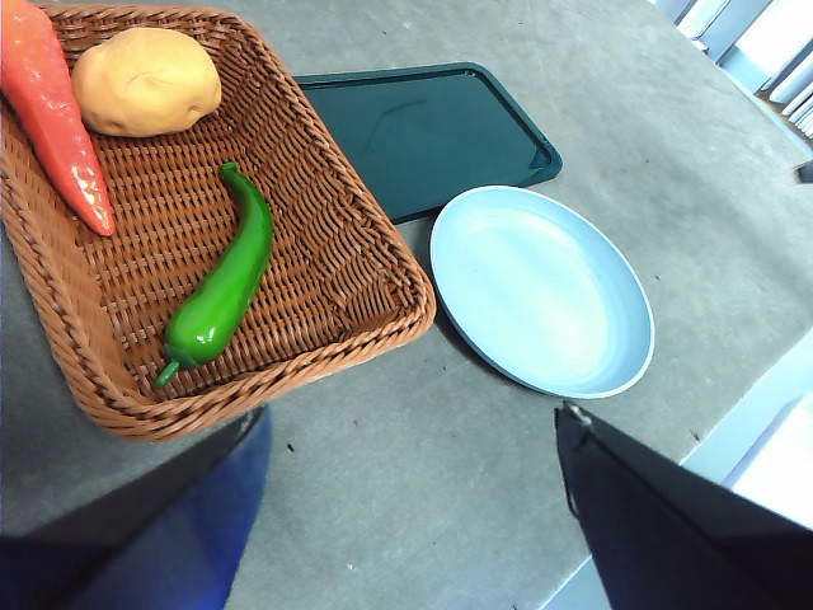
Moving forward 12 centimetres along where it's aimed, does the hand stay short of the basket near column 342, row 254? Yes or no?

Yes

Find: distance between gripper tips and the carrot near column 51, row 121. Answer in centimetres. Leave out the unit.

31.0

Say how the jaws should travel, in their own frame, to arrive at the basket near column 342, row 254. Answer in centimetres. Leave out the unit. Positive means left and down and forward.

[+4.9, +3.0, +25.4]

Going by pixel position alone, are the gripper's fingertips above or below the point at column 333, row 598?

Above

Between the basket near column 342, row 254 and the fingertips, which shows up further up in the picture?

The basket near column 342, row 254

